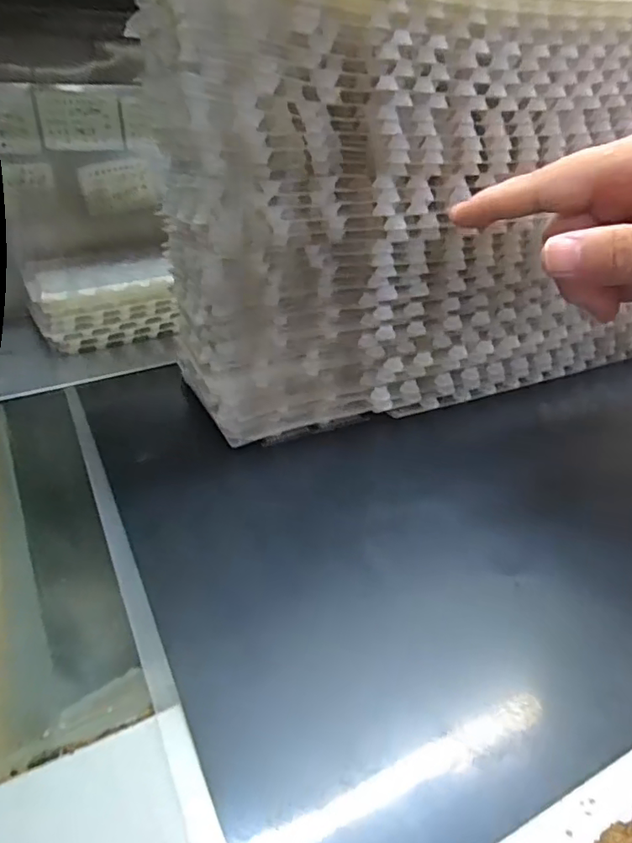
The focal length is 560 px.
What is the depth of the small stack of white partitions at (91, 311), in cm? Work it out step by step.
Endpoints: (29, 310), (174, 295)
Real span ~ 11.3 cm
Span in the image = sqrt((174 - 29)**2 + (310 - 295)**2) = 146 px
Distance = focal length * real span / span in the image = 560 * 11.3 / 146 = 43.3 cm
